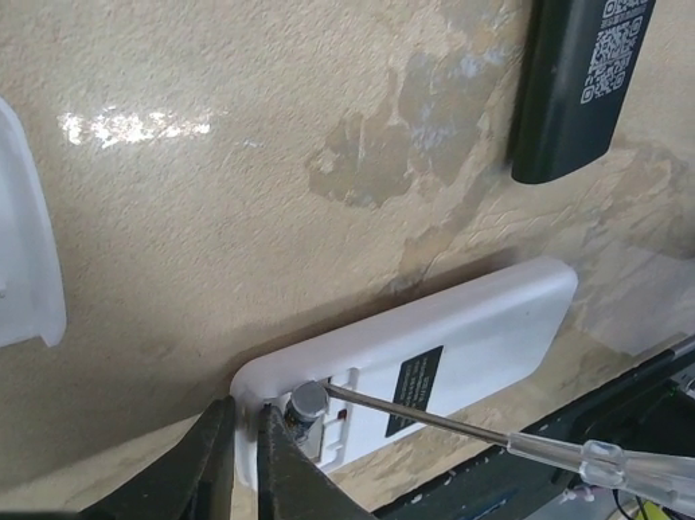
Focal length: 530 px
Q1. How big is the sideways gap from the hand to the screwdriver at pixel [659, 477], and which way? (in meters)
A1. right 0.085 m

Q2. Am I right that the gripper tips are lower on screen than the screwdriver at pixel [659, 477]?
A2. no

